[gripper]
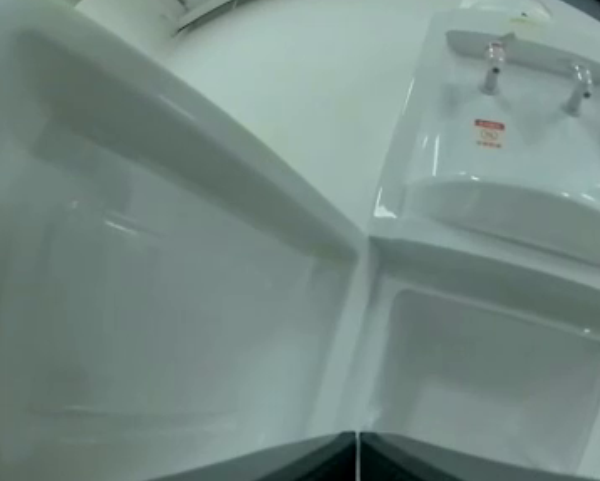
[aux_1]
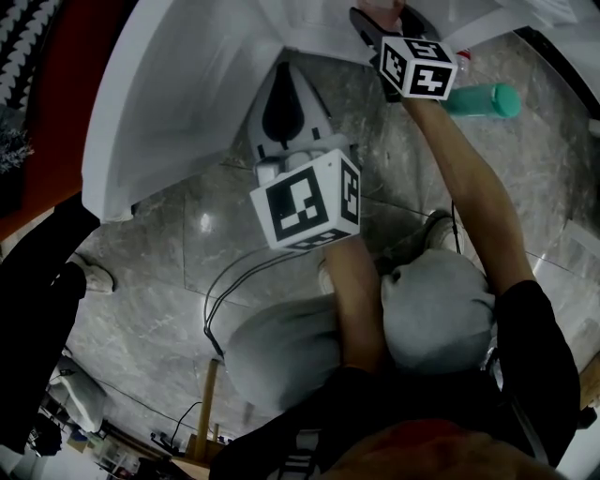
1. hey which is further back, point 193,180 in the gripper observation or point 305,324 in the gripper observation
point 305,324 in the gripper observation
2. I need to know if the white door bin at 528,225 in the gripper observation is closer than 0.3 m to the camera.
yes
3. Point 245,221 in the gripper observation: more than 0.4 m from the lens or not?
no
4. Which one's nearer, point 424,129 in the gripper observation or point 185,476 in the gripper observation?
point 185,476 in the gripper observation
